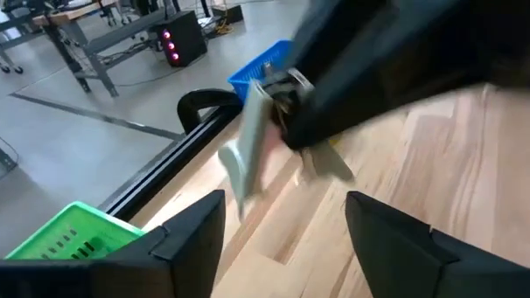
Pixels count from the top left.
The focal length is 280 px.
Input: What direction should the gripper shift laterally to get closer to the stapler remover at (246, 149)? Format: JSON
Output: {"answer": "left"}
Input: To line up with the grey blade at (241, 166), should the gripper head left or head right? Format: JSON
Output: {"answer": "left"}
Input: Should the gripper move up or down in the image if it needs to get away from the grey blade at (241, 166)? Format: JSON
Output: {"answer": "down"}
